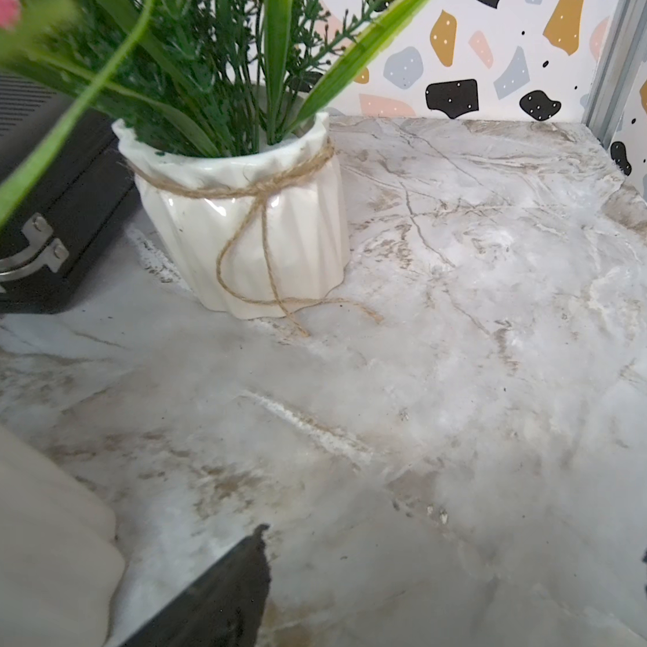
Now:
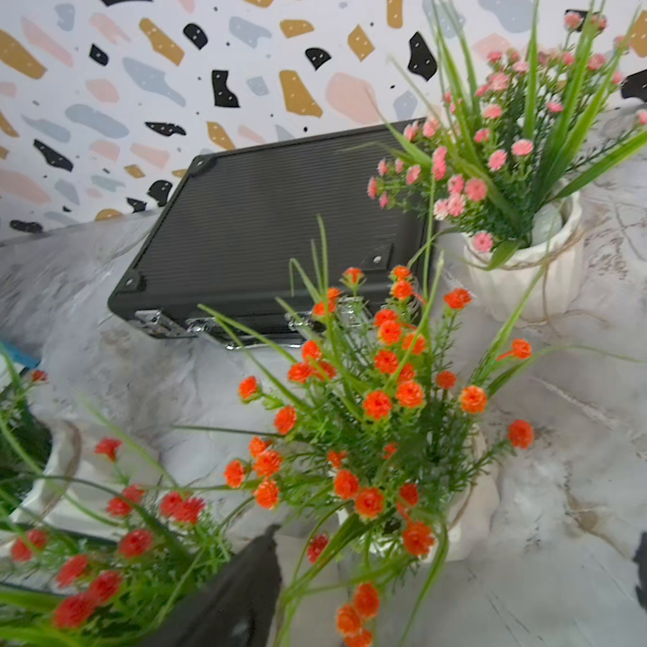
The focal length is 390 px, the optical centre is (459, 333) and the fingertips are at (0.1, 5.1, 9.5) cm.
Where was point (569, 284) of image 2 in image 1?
[315, 249]
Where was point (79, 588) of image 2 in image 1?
out of view
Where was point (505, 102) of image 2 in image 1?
out of view
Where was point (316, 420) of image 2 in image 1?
out of view
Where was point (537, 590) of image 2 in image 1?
out of view
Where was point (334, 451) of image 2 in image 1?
out of view
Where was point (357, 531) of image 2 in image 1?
out of view
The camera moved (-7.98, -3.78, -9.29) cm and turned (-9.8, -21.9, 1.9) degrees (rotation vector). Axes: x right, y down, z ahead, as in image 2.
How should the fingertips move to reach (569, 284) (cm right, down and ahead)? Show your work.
In image 1: (315, 249)
Lens distortion: small
Corrected for the turn = (315, 249) rotated by (9.8, 21.9, -1.9) degrees = (464, 186)
Disparity in x = 464 - 569 = -105 px
Pixels from centre = 464 - 459 = 5 px
Depth = (focal length * move right - pixels from centre * move ahead) / disparity = (390 * (-7.98) - 5 * (-9.29)) / (-105) = (-3112.2 - (-46.45)) / (-105) = -3065.75 / (-105) = 29.2 cm
Right of the camera: about 8.2 cm
Down from the camera: about -3.4 cm
Offset = (right, down, depth) - fingertips = (8.2, -3.4, 29.2) - (0.1, 5.1, 9.5) = (8.1, -8.5, 19.7) cm
Would closing now pinch that exact spot? no
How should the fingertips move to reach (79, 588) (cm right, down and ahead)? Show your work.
In image 1: out of view, so can't triangulate
Depth by eye: about 12.4 cm
Right of the camera: about -12.1 cm
Down from the camera: about 7.6 cm
Offset = (right, down, depth) - fingertips = (-12.1, 7.6, 12.4) - (0.1, 5.1, 9.5) = (-12.2, 2.5, 2.9) cm
Would closing now pinch that exact spot? no
